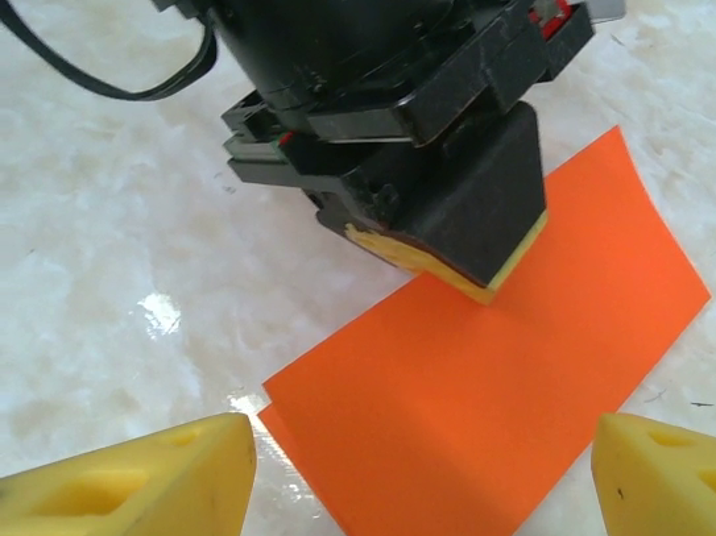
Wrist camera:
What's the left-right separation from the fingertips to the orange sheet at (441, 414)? Looks like 0.7 cm to the right.
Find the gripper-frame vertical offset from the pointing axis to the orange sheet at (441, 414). The gripper should go 7.4 cm down.
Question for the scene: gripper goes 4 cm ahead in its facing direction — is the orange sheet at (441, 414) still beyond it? Yes.
